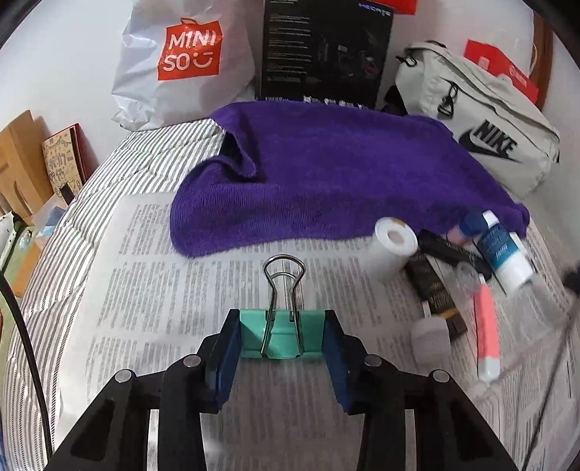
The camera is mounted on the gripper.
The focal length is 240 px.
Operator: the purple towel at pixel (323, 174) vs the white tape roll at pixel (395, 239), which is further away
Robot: purple towel
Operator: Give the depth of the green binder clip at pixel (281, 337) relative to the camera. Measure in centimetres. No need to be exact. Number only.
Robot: 10
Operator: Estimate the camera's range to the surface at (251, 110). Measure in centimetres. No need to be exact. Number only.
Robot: 27
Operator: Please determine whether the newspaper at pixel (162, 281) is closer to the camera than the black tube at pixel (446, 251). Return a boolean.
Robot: True
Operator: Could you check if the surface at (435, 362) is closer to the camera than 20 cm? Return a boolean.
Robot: True
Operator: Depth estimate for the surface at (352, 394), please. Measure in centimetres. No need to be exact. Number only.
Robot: 6
